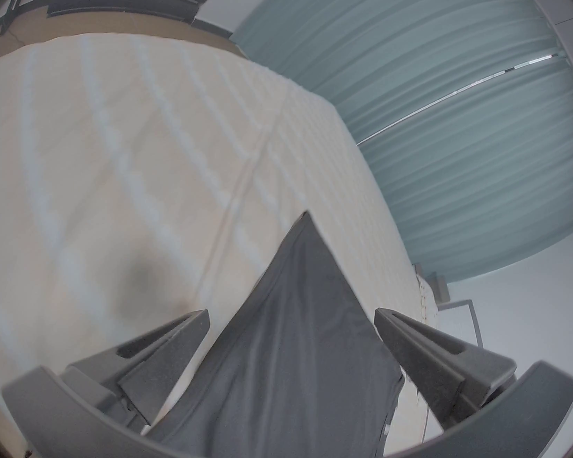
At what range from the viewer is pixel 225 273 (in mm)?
166

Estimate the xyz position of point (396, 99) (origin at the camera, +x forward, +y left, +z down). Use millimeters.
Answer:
(988, -789, -935)

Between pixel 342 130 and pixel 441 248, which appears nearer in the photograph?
pixel 342 130

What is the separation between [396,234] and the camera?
3.502ft

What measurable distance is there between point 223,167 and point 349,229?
0.330m

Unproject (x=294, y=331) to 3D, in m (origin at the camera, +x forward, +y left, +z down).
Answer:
(0.191, -0.008, 0.118)

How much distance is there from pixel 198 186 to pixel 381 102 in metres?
1.467

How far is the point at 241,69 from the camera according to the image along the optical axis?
316 millimetres

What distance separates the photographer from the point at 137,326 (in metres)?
0.097

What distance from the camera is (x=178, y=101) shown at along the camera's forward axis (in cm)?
17.9

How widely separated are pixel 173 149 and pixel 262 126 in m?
0.186

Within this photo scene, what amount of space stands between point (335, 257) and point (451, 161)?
4.667ft

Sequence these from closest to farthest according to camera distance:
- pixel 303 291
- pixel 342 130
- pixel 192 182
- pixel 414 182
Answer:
pixel 192 182 → pixel 303 291 → pixel 342 130 → pixel 414 182

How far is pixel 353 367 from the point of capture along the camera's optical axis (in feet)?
0.830

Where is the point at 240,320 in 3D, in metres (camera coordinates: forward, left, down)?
(0.154, 0.042, 0.084)

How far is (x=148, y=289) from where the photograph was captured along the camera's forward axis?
112mm

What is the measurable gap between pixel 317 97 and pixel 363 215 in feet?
2.109

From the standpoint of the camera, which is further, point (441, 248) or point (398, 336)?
point (441, 248)

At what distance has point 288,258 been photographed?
22.7 cm

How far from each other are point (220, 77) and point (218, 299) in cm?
35.7

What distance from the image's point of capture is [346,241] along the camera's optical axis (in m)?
0.391

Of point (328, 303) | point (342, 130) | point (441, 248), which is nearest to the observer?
point (328, 303)

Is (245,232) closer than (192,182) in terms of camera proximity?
No
